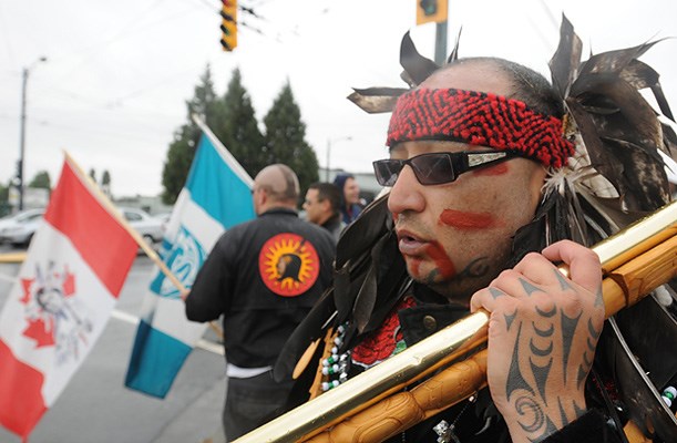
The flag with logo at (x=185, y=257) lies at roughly 231.7 cm from the camera.
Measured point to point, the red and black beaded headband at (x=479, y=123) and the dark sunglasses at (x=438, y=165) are 5.8 cm apart.
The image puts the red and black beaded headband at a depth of 76.9 cm.
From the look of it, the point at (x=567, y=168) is 81.7 cm from the camera.
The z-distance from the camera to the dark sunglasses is 76.8 cm.
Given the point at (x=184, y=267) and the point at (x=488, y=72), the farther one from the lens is the point at (x=184, y=267).
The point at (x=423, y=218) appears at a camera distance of 77.8 cm.
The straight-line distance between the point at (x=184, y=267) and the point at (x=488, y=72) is 163.7 cm.
